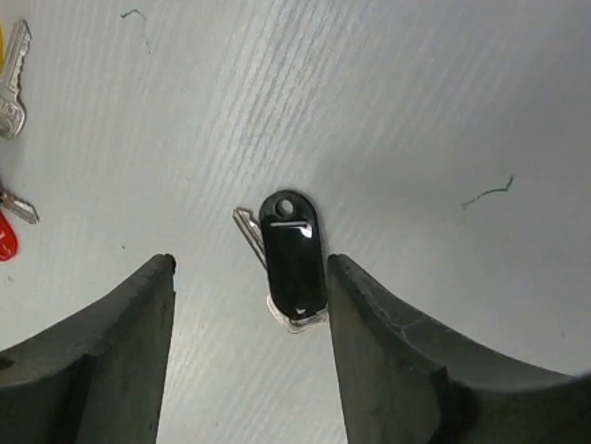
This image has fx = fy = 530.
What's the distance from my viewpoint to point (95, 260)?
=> That's 23.4 cm.
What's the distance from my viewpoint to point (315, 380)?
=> That's 21.2 cm.
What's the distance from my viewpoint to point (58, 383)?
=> That's 6.1 cm.
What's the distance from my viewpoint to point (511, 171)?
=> That's 15.7 cm.
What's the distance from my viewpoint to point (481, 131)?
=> That's 15.6 cm.
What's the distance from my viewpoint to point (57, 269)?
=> That's 24.6 cm.
